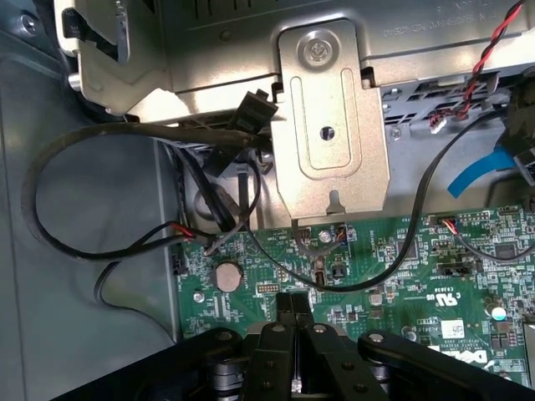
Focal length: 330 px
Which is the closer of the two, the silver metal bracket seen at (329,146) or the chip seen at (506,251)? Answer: The silver metal bracket.
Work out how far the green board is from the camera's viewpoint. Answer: 21.1 cm.
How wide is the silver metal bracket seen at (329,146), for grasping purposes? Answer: 4.7 cm.
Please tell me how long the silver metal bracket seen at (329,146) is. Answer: 8.3 cm.
